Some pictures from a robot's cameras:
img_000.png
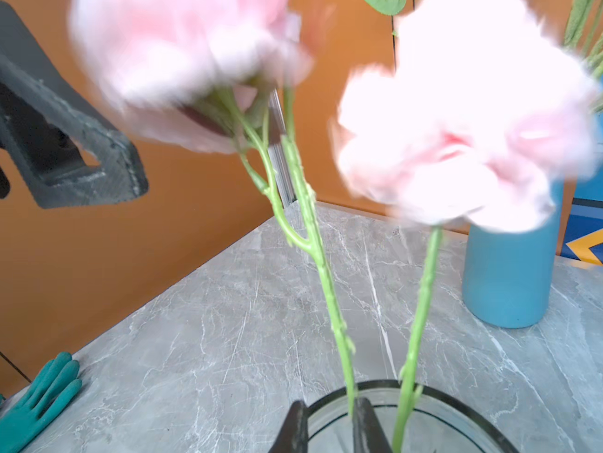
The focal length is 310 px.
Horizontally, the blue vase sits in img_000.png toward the right.
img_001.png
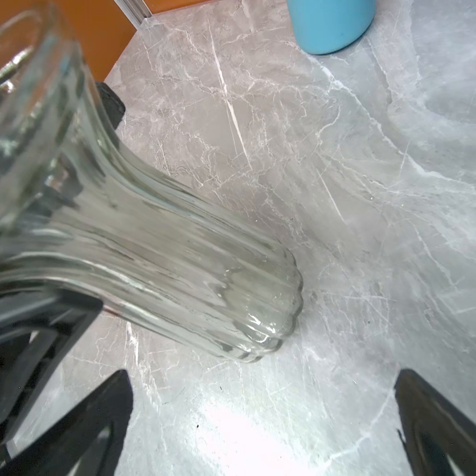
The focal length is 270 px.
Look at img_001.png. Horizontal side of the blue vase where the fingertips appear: left
